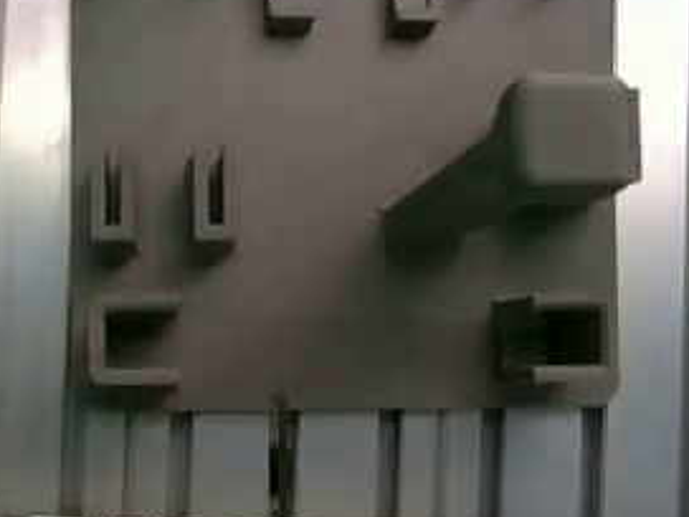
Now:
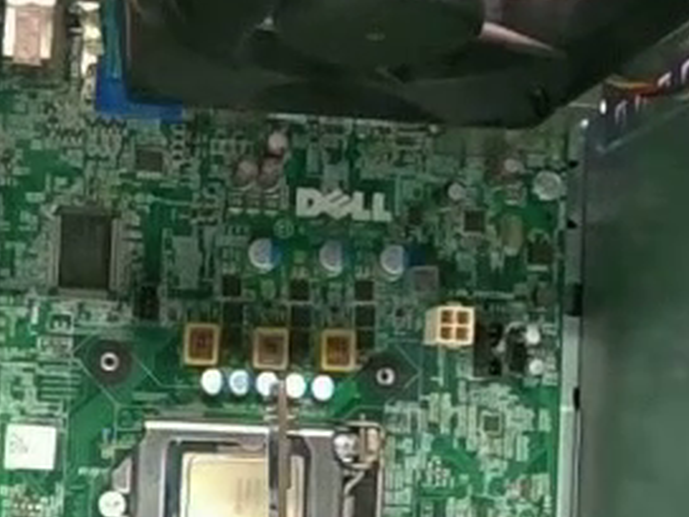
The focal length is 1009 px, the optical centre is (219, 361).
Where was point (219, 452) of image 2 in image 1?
out of view
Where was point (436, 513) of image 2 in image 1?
out of view
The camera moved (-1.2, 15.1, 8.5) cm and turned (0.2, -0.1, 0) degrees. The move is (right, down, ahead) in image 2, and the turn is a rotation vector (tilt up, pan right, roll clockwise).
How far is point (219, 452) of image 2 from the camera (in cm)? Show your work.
Same point in image 1: out of view, so can't triangulate
Depth by eye: about 26.6 cm
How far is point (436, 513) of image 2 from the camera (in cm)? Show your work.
Same point in image 1: out of view, so can't triangulate
Depth by eye: about 27.4 cm
